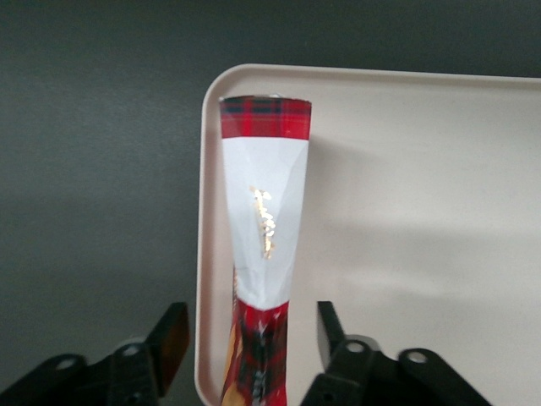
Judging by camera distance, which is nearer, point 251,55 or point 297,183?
point 297,183

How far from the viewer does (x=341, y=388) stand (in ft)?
0.276

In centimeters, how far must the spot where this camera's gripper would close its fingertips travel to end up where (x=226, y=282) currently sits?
9.2

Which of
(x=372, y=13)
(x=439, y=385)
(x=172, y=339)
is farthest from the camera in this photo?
(x=372, y=13)

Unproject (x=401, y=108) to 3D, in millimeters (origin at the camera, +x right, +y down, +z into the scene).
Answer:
(94, -72, 237)

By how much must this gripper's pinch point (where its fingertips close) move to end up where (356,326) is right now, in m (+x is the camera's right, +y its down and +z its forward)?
(0.076, 0.039, 0.088)

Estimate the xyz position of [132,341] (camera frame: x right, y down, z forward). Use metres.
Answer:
(-0.112, 0.106, 0.259)

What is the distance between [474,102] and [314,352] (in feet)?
0.724

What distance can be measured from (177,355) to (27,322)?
0.199 m

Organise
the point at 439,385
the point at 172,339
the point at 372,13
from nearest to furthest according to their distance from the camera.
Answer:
the point at 439,385, the point at 172,339, the point at 372,13

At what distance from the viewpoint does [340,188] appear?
0.799 feet

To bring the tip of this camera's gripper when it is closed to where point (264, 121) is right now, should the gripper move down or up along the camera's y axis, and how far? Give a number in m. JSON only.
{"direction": "up", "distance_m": 0.089}

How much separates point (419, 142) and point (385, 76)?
5.4cm

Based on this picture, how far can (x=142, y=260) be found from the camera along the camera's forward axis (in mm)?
254

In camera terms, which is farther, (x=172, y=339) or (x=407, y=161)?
(x=407, y=161)

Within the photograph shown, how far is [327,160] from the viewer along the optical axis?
0.242 metres

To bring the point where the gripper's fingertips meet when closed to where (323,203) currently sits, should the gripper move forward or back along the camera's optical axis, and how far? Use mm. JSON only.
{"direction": "forward", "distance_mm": 81}

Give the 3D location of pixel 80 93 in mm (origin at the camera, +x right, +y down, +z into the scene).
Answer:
(-144, -85, 244)

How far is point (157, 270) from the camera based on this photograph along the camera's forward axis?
254 mm

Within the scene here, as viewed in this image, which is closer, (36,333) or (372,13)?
(372,13)

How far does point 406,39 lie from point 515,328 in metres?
0.231

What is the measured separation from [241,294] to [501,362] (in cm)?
23.1

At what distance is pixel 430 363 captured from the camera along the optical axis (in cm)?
10.0

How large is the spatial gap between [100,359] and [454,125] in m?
0.327

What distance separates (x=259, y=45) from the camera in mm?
239

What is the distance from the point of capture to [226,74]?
0.761 feet

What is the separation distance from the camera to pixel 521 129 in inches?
9.33
